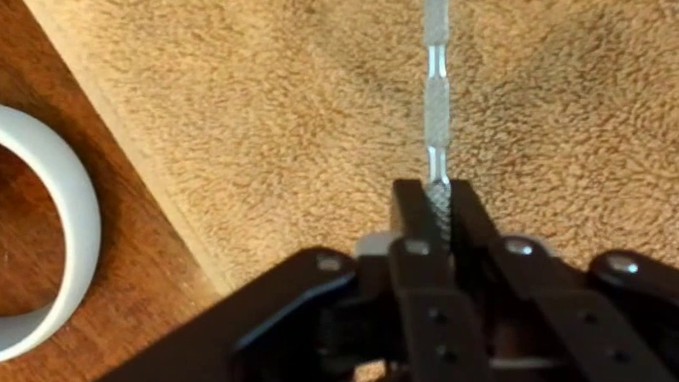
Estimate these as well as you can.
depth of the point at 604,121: 0.210 m
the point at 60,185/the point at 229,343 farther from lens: The point at 60,185
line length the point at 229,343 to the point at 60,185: 0.135 m
